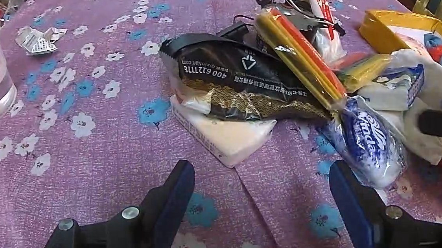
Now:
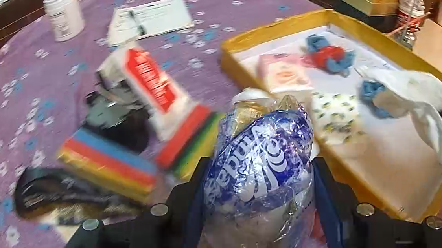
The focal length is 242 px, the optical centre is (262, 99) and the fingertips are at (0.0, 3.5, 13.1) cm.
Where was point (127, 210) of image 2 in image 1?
[314, 111]
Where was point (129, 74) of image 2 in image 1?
out of view
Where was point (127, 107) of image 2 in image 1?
[315, 21]
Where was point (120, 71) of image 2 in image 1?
out of view
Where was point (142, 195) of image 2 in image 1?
[330, 101]
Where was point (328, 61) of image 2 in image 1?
out of view
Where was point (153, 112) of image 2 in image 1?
[324, 38]
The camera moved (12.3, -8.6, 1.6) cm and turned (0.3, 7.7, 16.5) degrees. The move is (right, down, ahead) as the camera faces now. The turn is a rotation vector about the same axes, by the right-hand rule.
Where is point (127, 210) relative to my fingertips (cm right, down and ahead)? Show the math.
Same point in image 1: (314, 111)
Lens distortion: too large to triangulate
Depth by eye: about 15.7 cm
Right of the camera: about -10.8 cm
Down from the camera: about 8.9 cm
Offset = (right, down, depth) - fingertips = (-10.8, 8.9, 15.7) - (0.0, 3.5, 13.1) = (-10.8, 5.4, 2.6) cm
Between the fingers? no
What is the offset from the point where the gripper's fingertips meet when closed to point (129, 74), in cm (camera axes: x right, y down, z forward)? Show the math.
Same point in image 1: out of view, so can't triangulate
Depth by eye: about 21.7 cm
Right of the camera: about -13.4 cm
Down from the camera: about -2.5 cm
Offset = (right, down, depth) - fingertips = (-13.4, -2.5, 21.7) - (0.0, 3.5, 13.1) = (-13.4, -6.0, 8.6) cm
Between the fingers? no
